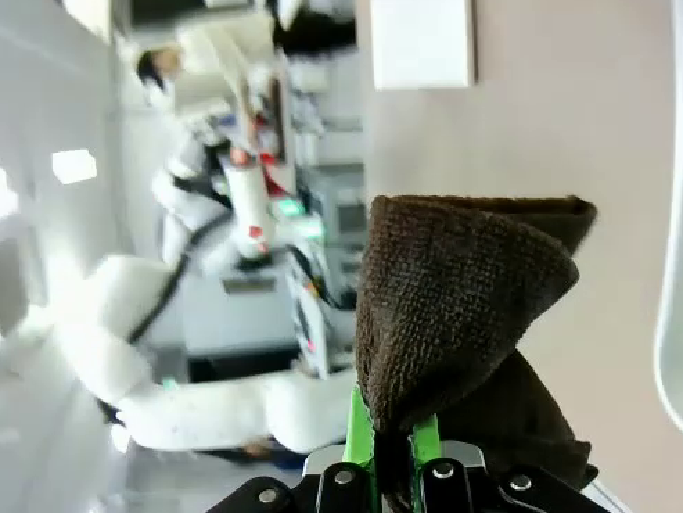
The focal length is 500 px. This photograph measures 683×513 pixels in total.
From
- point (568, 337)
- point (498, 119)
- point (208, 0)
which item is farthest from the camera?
point (208, 0)

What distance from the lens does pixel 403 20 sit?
524mm

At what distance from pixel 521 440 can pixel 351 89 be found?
4696 millimetres

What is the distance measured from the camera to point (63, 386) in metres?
3.256

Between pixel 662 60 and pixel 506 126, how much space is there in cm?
21.1

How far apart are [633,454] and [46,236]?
397.1cm

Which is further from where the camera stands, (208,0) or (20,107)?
(208,0)

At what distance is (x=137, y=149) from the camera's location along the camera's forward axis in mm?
5462

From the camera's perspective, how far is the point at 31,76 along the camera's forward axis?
3.160 metres

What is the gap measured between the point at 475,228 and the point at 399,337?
32 millimetres

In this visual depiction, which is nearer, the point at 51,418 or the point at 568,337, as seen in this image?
the point at 568,337

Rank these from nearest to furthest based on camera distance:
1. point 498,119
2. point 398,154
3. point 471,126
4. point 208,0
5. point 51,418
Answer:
point 498,119 < point 471,126 < point 398,154 < point 51,418 < point 208,0

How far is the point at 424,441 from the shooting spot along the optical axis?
112 millimetres

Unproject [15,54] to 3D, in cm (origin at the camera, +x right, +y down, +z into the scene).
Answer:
(-232.8, -143.1, 286.1)

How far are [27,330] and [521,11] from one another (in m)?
3.364

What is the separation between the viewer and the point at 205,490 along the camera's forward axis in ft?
13.185

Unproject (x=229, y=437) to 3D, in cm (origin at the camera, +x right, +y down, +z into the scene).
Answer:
(-19.5, 30.8, 81.6)

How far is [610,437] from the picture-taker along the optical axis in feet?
1.147

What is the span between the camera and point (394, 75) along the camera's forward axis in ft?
1.799

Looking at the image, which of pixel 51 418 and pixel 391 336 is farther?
pixel 51 418

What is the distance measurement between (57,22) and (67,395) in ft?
10.420

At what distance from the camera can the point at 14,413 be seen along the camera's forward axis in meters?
2.407

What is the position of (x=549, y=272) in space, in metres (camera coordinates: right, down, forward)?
(0.050, 0.004, 0.114)
